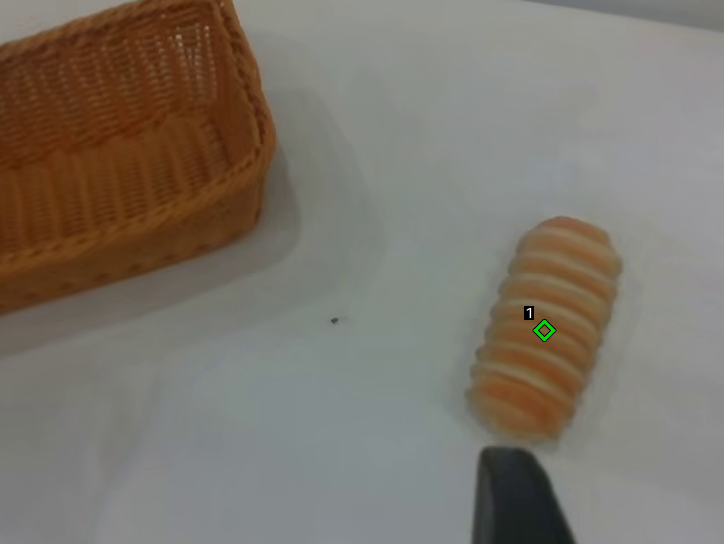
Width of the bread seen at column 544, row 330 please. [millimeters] 64
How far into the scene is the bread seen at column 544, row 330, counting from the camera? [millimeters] 467
